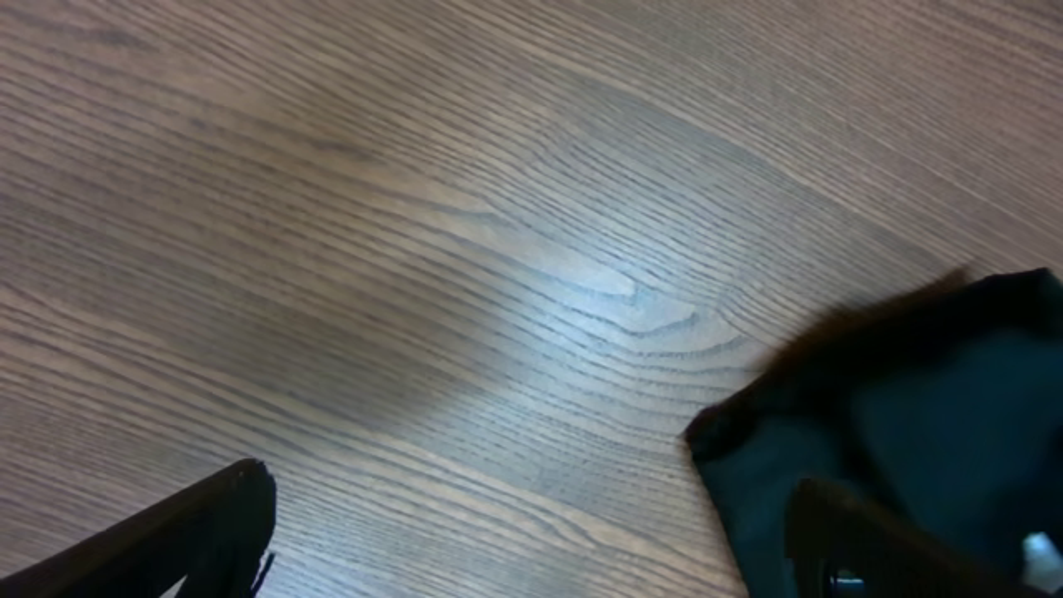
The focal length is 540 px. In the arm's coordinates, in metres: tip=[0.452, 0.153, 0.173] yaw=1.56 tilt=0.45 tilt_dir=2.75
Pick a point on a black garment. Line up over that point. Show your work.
Black garment: at (909, 412)
Going straight down, the gripper lands at: (468, 352)
Gap right in the picture: about 0.241 m
Gap up in the picture: about -0.034 m
Picture right, in the arm's axes = (cos(yaw), sin(yaw)) = (cos(1.56), sin(1.56)) = (0.011, 1.000)
Picture up, in the arm's axes = (-sin(yaw), cos(yaw)) = (-1.000, 0.011)
Move = gap right * picture right + gap up * picture up = 0.241 * (0.011, 1.000) + (-0.034) * (-1.000, 0.011) = (0.037, 0.241) m
Goal = tip + move = (0.452, 0.153) + (0.037, 0.241) = (0.489, 0.394) m
Length of the move = sqrt(0.037^2 + 0.241^2) = 0.244 m
Lined up before moving (within 0.02 m)? 0.244 >= 0.02, so no
